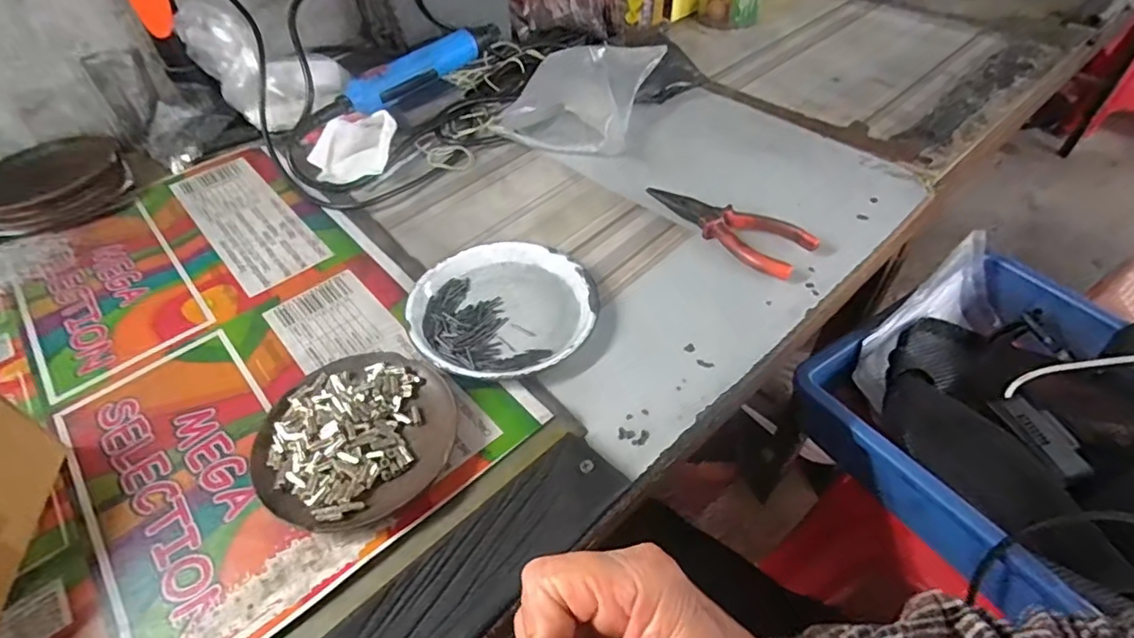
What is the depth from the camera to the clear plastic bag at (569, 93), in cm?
59.5
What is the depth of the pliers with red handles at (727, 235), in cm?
46.9
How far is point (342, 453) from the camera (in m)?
0.323
